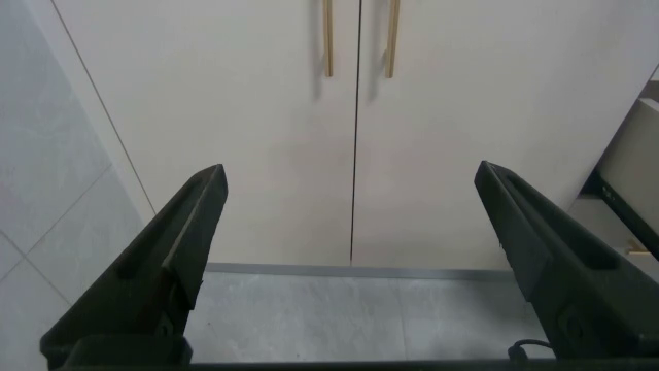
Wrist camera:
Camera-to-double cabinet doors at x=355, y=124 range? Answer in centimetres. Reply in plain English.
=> Maybe 53.7 centimetres.
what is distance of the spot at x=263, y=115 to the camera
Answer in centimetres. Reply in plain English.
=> Approximately 52.9 centimetres.
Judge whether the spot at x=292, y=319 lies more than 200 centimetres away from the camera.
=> no
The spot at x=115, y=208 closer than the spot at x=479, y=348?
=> yes
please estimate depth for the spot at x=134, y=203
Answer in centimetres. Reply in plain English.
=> 66.3 centimetres.
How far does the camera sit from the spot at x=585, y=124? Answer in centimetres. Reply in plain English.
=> The camera is 52.6 centimetres from the spot at x=585, y=124.
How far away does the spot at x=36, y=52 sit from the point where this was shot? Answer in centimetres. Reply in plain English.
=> About 44.5 centimetres.
